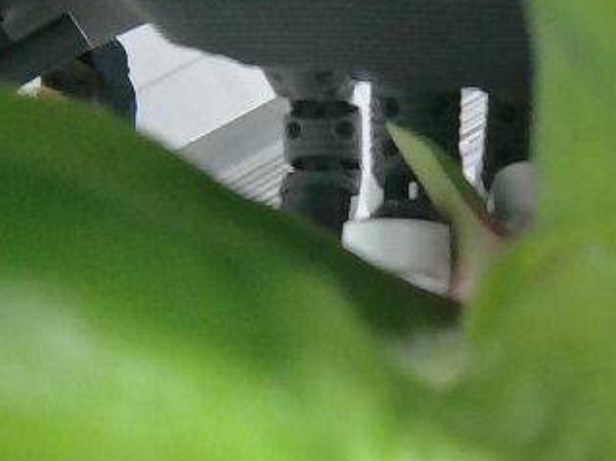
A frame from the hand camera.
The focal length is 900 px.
From the viewpoint of this photo, the surface at (483, 47) is 0.094 meters away.
The straight-line distance between the surface at (483, 47) and the surface at (409, 47) is 0.008 meters.
The camera is separated from the surface at (409, 47) by 0.097 meters.
Of the surface at (181, 427) and the surface at (307, 153), the one farther from the camera is the surface at (307, 153).
The distance separating the surface at (181, 427) and the surface at (580, 264) is roughly 0.043 meters.
